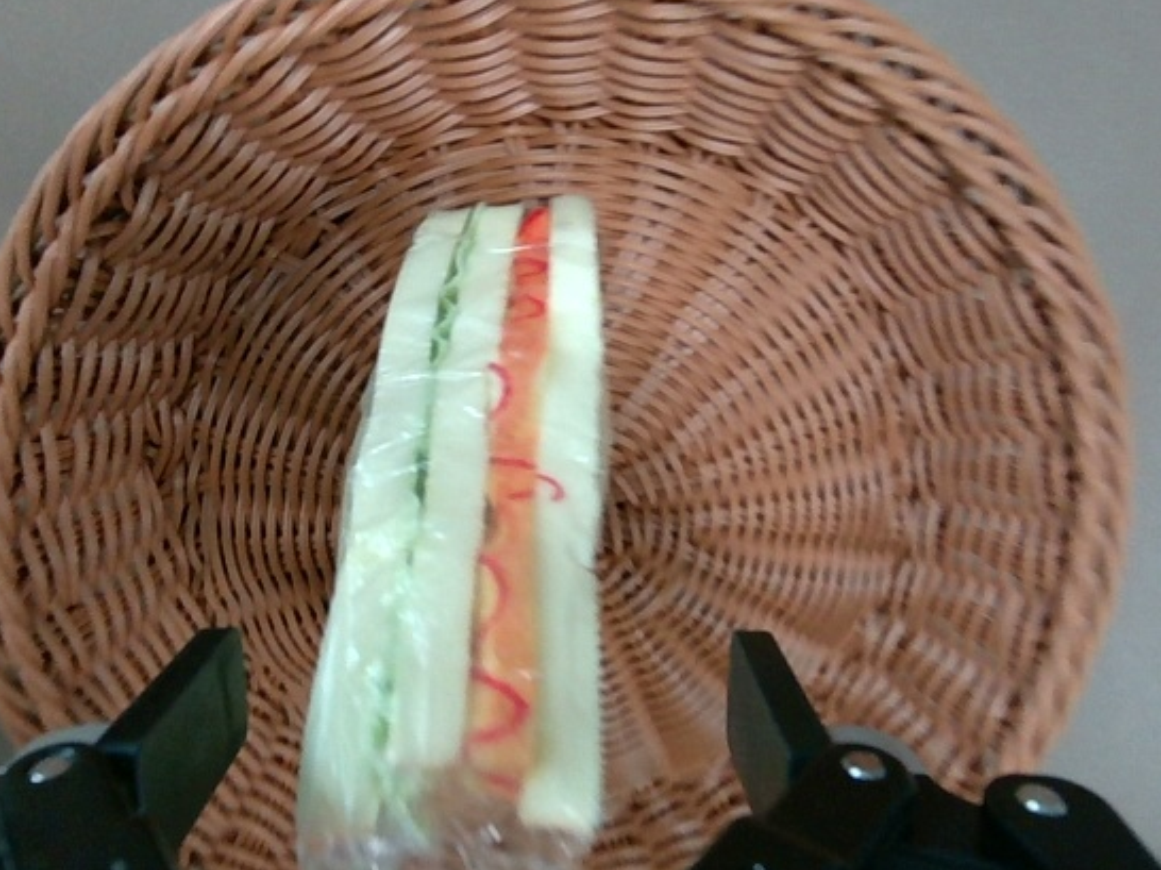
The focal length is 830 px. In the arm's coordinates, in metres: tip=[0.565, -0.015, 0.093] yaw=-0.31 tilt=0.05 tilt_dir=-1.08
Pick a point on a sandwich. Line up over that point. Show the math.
Sandwich: pixel (485, 558)
Spot straight below the gripper: (493, 643)
Offset right in the image ≈ 0.000 m
Offset up in the image ≈ 0.021 m
Image right, in the arm's axes = (cos(yaw), sin(yaw)) = (cos(-0.31), sin(-0.31)) = (0.952, -0.305)
Image up, in the arm's axes = (-sin(yaw), cos(yaw)) = (0.305, 0.952)
Move = offset right × image right + offset up × image up = 0.000 × (0.952, -0.305) + 0.021 × (0.305, 0.952) = (0.006, 0.020) m
Target = tip + move = (0.565, -0.015) + (0.006, 0.020) = (0.571, 0.005) m
Distance to move = √(0.006² + 0.020²) = 0.021 m
Already lined up (within 0.02 m)? 0.021 ≥ 0.02, so no
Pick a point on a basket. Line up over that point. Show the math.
Basket: pixel (892, 283)
Spot straight below the gripper: (493, 643)
Offset right in the image ≈ 0.110 m
Offset up in the image ≈ 0.063 m
Image right, in the arm's axes = (cos(yaw), sin(yaw)) = (cos(-0.31), sin(-0.31)) = (0.952, -0.305)
Image up, in the arm's axes = (-sin(yaw), cos(yaw)) = (0.305, 0.952)
Move = offset right × image right + offset up × image up = 0.110 × (0.952, -0.305) + 0.063 × (0.305, 0.952) = (0.124, 0.026) m
Target = tip + move = (0.565, -0.015) + (0.124, 0.026) = (0.689, 0.011) m
Distance to move = √(0.124² + 0.026²) = 0.127 m
Already lined up (within 0.02 m)? 0.127 ≥ 0.02, so no
